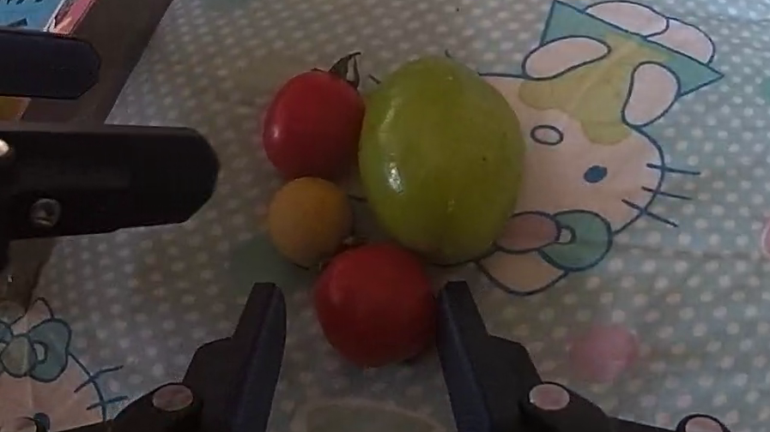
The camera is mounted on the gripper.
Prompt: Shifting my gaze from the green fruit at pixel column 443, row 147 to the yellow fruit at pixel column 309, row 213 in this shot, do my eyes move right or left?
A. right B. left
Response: B

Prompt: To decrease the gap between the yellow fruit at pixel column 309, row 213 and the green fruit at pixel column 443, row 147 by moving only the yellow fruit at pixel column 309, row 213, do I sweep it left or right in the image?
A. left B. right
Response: B

